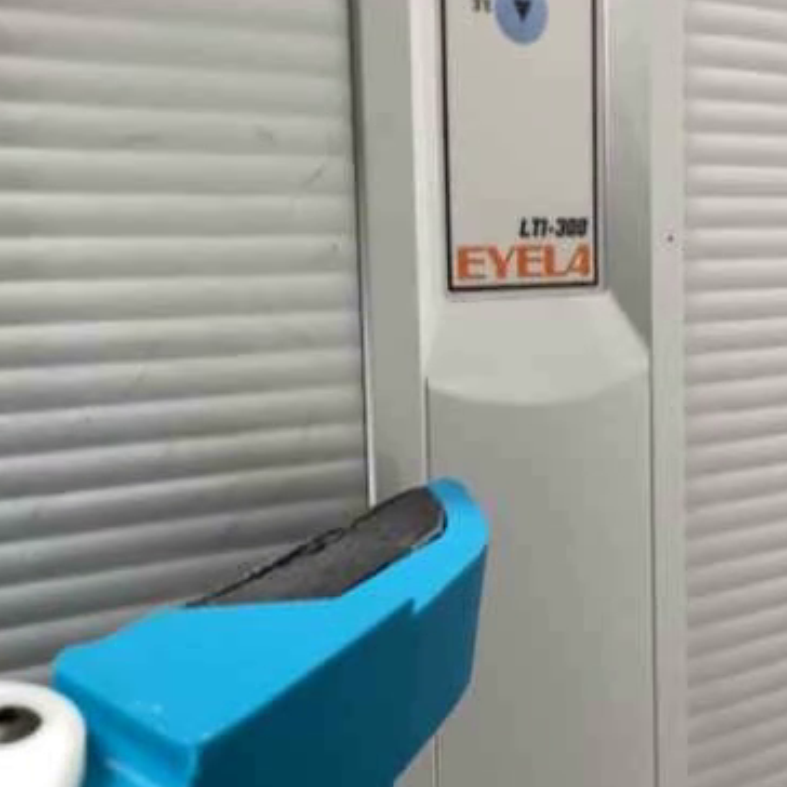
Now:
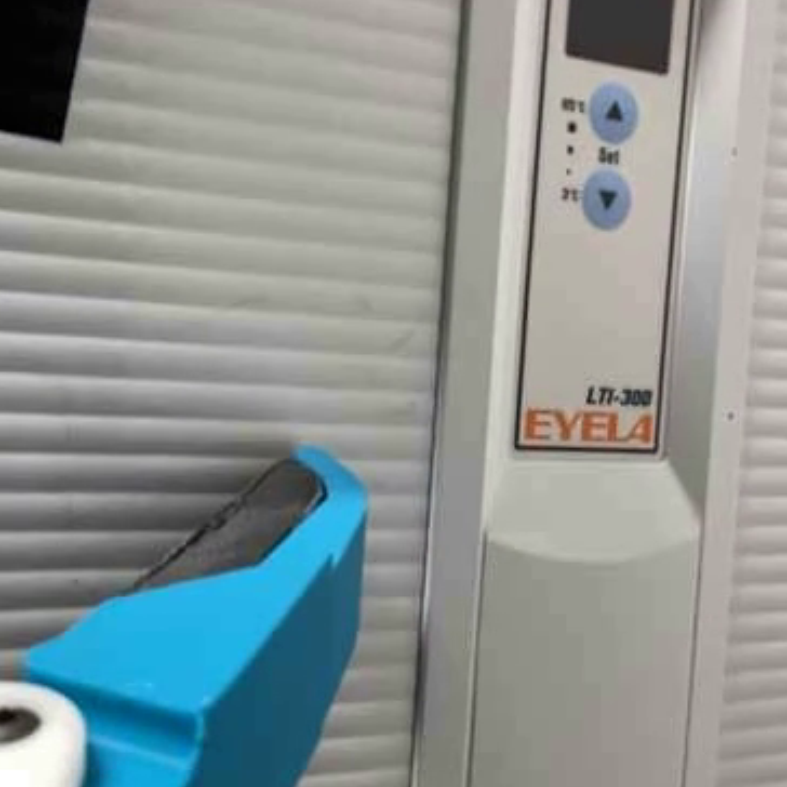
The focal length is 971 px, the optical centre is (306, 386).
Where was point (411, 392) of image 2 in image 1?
[331, 234]
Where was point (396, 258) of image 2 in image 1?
[297, 83]
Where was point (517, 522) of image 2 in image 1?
[459, 368]
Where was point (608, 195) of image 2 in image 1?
[523, 4]
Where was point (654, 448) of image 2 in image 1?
[594, 280]
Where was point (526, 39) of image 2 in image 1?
out of view
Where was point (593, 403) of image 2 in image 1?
[527, 236]
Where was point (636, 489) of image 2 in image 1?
[579, 324]
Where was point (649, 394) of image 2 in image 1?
[585, 222]
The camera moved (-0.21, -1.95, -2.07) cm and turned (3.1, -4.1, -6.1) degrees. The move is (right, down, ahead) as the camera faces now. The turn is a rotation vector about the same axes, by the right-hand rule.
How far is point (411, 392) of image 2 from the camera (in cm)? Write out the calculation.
Match in image 1: (331, 234)
Lens distortion: small
With the camera's turn undone = (331, 234) rotated by (-3.1, 4.1, 6.1) degrees = (413, 294)
Parallax in y = 294 − 392 = -98 px
Pixels from centre = 294 − 386 = -92 px
Depth = (focal length × move down − pixels from centre × move ahead) / parallax = (971 × (-1.95) − (-92) × (-2.07)) / (-98) = (-1893.45 − 190.44) / (-98) = -2083.89 / (-98) = 21.3 cm
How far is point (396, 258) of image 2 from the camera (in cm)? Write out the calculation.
Match in image 1: (297, 83)
Lens distortion: small
With the camera's turn undone = (297, 83) rotated by (-3.1, 4.1, 6.1) degrees = (395, 143)
Parallax in y = 143 − 258 = -115 px
Pixels from centre = 143 − 386 = -243 px
Depth = (focal length × move down − pixels from centre × move ahead) / parallax = (971 × (-1.95) − (-243) × (-2.07)) / (-115) = (-1893.45 − 503.01) / (-115) = -2396.46 / (-115) = 20.8 cm
